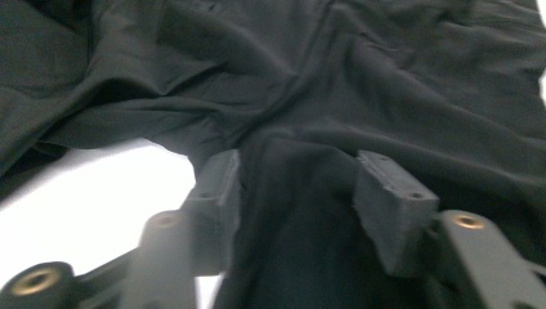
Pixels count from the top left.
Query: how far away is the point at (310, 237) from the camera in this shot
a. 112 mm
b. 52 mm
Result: a. 112 mm
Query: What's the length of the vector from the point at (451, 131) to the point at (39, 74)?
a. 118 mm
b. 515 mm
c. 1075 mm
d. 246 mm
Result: d. 246 mm
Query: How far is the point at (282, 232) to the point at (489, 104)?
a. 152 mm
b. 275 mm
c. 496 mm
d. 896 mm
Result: a. 152 mm
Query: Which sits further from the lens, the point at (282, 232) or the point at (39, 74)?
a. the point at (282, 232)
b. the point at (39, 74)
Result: b. the point at (39, 74)
